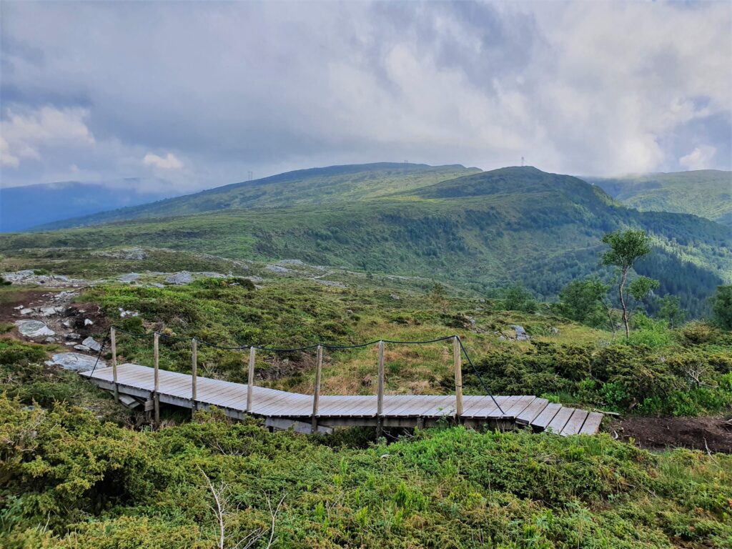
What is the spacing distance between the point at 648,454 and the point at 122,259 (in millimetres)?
77541

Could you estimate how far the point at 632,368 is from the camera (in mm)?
10125

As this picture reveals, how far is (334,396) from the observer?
38.2 feet

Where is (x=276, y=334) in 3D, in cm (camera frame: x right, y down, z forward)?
(-484, 322, 2116)

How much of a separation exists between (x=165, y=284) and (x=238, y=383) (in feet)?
85.5

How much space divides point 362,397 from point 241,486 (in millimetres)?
5671

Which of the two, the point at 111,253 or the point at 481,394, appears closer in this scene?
the point at 481,394

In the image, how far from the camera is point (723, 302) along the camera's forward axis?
37.5 meters

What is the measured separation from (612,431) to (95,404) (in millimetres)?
14765

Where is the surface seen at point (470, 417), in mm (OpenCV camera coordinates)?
(2298, 3145, 8609)

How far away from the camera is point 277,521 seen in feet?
16.2

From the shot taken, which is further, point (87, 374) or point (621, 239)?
point (621, 239)

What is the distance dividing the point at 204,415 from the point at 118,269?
176 ft

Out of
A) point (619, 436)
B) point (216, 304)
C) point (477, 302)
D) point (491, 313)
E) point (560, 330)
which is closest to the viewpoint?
point (619, 436)

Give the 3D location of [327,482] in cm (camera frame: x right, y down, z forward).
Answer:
(-61, 325, 612)

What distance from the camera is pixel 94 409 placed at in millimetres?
12562

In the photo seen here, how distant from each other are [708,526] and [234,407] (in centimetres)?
1007

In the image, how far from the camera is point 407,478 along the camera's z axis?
6.16 m

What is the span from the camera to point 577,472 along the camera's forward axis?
229 inches

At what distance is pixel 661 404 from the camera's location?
8.98 meters

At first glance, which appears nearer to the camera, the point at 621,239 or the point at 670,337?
the point at 670,337

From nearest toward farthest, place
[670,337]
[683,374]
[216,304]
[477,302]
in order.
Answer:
[683,374] → [670,337] → [216,304] → [477,302]

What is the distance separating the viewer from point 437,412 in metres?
8.98
